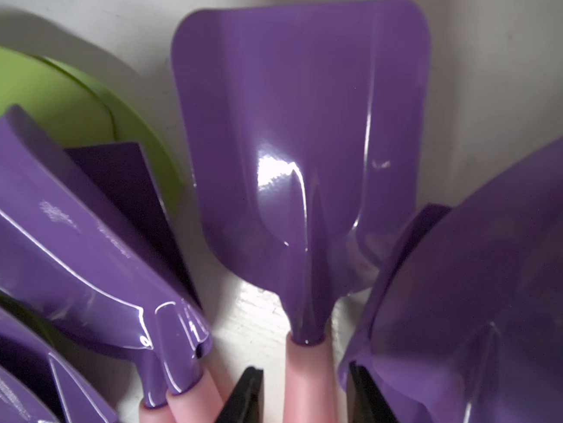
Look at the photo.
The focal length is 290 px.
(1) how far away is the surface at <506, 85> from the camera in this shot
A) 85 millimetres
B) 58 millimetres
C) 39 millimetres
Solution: A) 85 millimetres
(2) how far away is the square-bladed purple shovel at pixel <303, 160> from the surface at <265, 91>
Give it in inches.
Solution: 0.8 inches
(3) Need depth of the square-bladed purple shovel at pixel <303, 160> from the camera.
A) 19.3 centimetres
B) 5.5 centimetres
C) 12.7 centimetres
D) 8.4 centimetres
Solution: D) 8.4 centimetres
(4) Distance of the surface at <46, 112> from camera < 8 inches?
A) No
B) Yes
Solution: B) Yes
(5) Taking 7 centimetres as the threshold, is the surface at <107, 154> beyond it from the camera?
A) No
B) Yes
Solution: B) Yes
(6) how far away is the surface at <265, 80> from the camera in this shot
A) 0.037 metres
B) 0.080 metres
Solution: B) 0.080 metres
